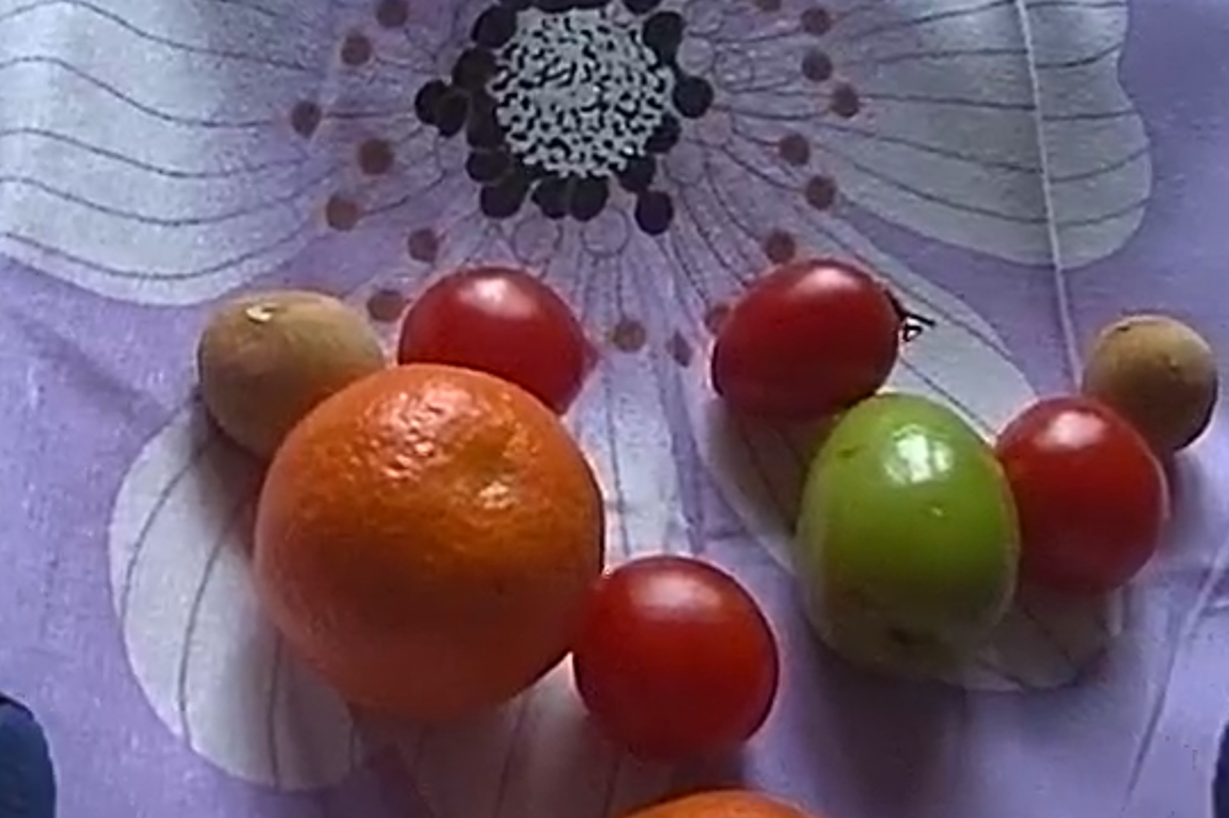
Can you estimate how wide the green fruit at (904,518) actually is (cm)?
3.2 cm
Which is nearer to us in this shot, the green fruit at (904,518) or the small orange at (422,527)?
the small orange
Does the small orange at (422,527) have a width larger than 7 cm? Write 1 for yes and 0 for no.
0
